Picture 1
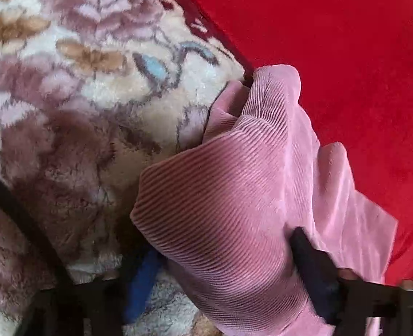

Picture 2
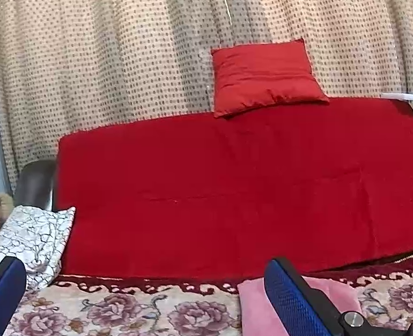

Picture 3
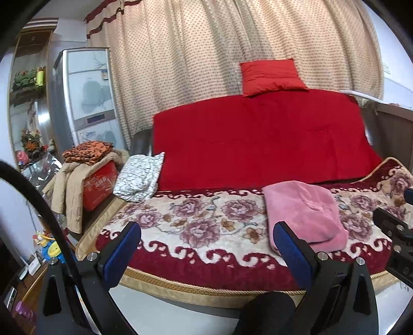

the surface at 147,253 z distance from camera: 45.1 cm
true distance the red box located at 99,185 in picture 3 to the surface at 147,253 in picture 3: 51.0 cm
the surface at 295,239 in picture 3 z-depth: 8.6 cm
